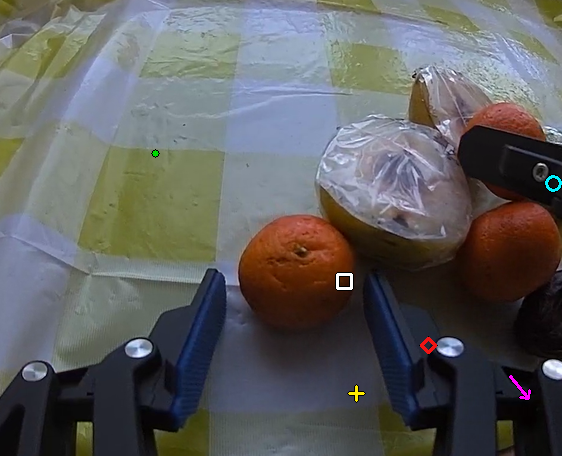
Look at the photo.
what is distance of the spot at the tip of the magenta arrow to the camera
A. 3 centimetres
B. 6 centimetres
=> B.
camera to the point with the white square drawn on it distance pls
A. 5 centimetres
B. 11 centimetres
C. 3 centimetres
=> B.
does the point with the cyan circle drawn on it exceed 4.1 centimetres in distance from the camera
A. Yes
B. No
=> A.
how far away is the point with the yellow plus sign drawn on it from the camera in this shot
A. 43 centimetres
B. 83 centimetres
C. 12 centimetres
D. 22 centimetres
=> C.
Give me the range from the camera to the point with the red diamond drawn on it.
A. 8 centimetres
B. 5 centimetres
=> A.
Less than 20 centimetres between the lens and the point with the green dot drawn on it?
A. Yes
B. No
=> A.
